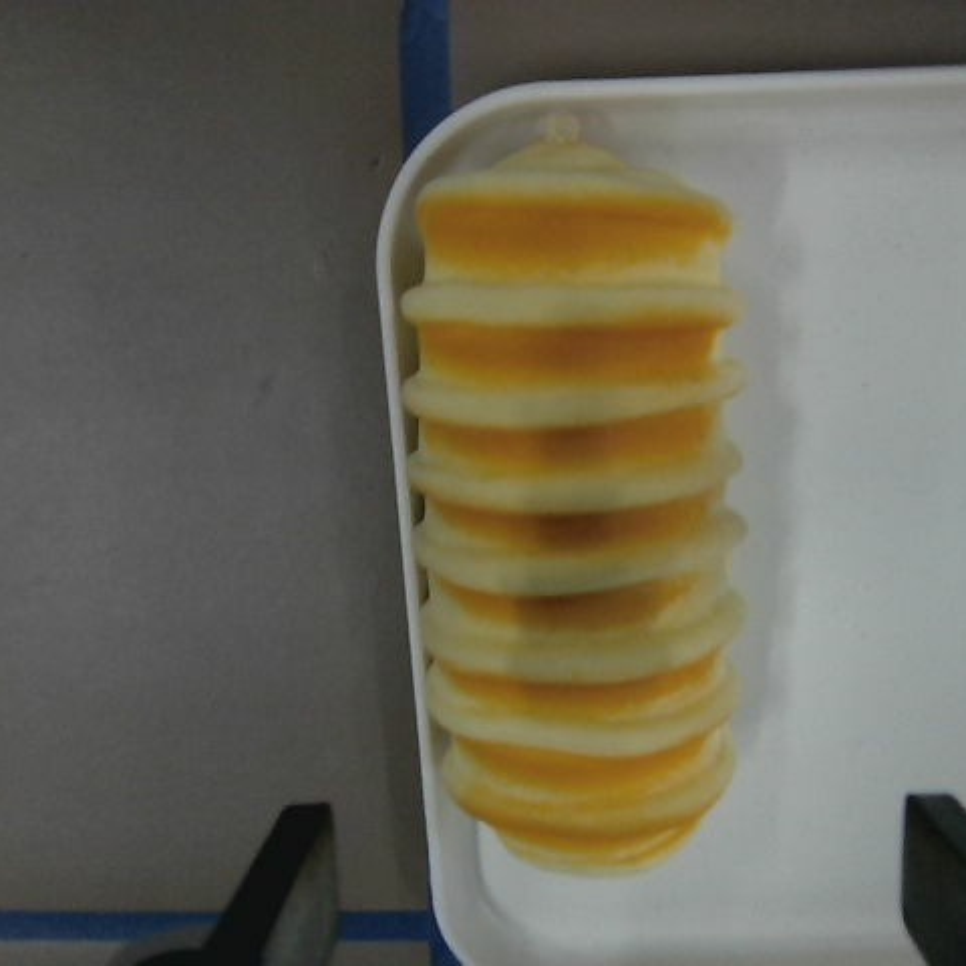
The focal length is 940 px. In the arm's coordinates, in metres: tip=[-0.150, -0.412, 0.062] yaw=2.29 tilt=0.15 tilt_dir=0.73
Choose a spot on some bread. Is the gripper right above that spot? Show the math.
Bread: at (570, 502)
Where the gripper would land: (603, 748)
Offset right in the image ~ -0.006 m
Offset up in the image ~ 0.051 m
Image right, in the arm's axes = (cos(yaw), sin(yaw)) = (cos(2.29), sin(2.29)) = (-0.659, 0.752)
Image up, in the arm's axes = (-sin(yaw), cos(yaw)) = (-0.752, -0.659)
Move = offset right * image right + offset up * image up = -0.006 * (-0.659, 0.752) + 0.051 * (-0.752, -0.659) = (-0.034, -0.038) m
New position = tip + move = (-0.150, -0.412) + (-0.034, -0.038) = (-0.184, -0.450) m
Distance to move = sqrt((-0.034)**2 + (-0.038)**2) = 0.051 m
Lined up (within 0.02 m)? 0.051 >= 0.02, so no
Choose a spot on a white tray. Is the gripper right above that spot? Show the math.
White tray: at (944, 405)
Where the gripper would land: (603, 748)
Offset right in the image ~ 0.078 m
Offset up in the image ~ 0.058 m
Image right, in the arm's axes = (cos(yaw), sin(yaw)) = (cos(2.29), sin(2.29)) = (-0.659, 0.752)
Image up, in the arm's axes = (-sin(yaw), cos(yaw)) = (-0.752, -0.659)
Move = offset right * image right + offset up * image up = 0.078 * (-0.659, 0.752) + 0.058 * (-0.752, -0.659) = (-0.095, 0.020) m
New position = tip + move = (-0.150, -0.412) + (-0.095, 0.020) = (-0.245, -0.392) m
Distance to move = sqrt((-0.095)**2 + 0.020**2) = 0.097 m
Lined up (within 0.02 m)? 0.097 >= 0.02, so no
